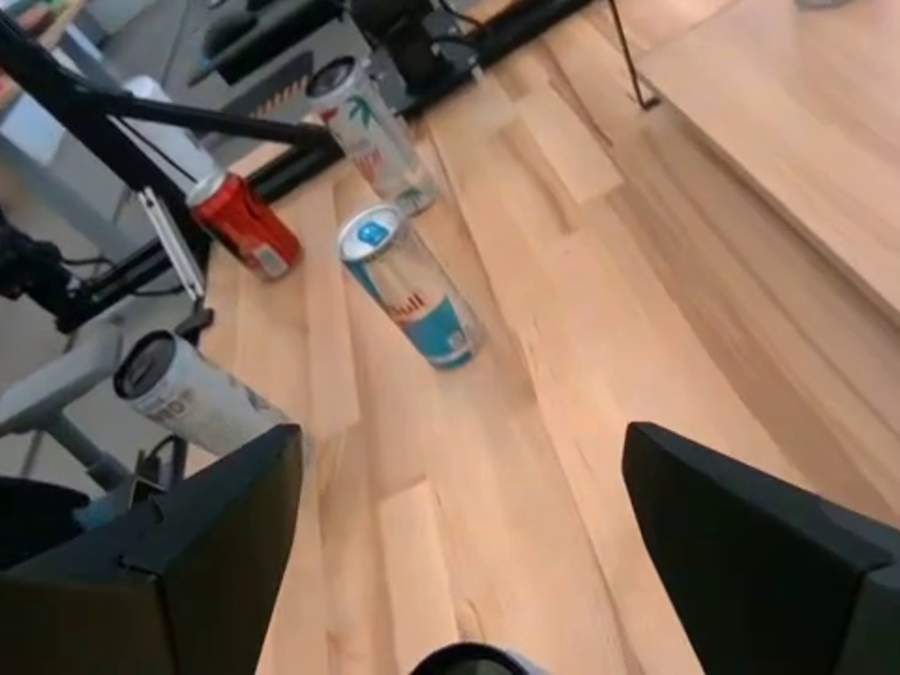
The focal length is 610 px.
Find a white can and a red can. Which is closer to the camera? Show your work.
White can: pixel (179, 390), depth ≈ 39.0 cm
Red can: pixel (227, 207), depth ≈ 59.5 cm
Compare the depths: 39.0 < 59.5
Answer: white can
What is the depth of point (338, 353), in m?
0.549
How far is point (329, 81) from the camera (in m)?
0.530
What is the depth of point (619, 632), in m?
0.312
